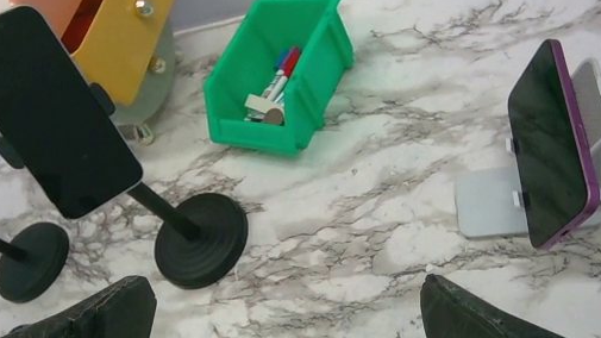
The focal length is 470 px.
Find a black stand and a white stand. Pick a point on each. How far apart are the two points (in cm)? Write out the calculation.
Black stand: pixel (201, 236), depth ≈ 49.8 cm
White stand: pixel (487, 194), depth ≈ 41.0 cm
Gap in the image plane ≈ 27.3 cm
Depth gap = 49.8 - 41.0 = 8.8 cm
Total distance = √(gap in the image plane² + depth gap²) = √(27.3² + 8.8²) = 28.7 cm
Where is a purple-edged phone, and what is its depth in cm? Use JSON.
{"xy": [556, 169], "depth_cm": 30.8}
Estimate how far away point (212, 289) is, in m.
0.48
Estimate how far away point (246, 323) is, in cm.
44.8
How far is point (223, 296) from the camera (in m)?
0.47
